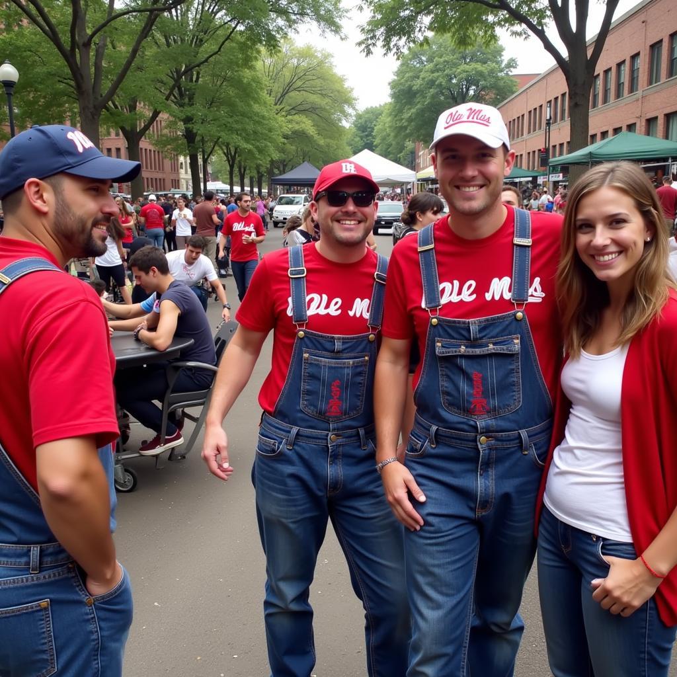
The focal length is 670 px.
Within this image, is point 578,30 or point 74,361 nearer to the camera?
point 74,361

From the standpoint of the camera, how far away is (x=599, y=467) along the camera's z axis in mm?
1847

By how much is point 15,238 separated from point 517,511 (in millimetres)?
1612

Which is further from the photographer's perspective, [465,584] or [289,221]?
[289,221]

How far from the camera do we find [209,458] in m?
2.48

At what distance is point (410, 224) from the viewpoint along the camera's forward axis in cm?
624

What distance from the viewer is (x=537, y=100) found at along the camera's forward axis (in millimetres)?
47500

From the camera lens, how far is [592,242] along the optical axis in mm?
1861

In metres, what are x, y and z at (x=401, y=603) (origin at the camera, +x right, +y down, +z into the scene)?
(0.22, 0.94, 2.38)

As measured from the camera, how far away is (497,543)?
7.06 feet

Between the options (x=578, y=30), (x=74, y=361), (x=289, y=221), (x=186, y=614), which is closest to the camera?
(x=74, y=361)

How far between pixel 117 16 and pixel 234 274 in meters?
7.11

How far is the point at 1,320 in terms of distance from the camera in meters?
1.47

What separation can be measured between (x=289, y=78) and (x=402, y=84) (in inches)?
575

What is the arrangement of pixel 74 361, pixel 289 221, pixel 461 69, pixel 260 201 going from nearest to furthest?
1. pixel 74 361
2. pixel 289 221
3. pixel 260 201
4. pixel 461 69

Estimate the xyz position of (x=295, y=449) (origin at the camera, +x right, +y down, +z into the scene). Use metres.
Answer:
(-0.15, 0.39, 2.37)

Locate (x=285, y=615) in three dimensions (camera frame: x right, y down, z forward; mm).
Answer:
(-187, 987, 2395)

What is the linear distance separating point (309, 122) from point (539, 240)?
52734mm

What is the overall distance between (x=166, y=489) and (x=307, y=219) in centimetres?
393

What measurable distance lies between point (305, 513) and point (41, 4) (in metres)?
17.6

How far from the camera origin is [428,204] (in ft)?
19.6

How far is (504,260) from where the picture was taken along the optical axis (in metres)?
2.10

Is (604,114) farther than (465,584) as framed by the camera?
Yes
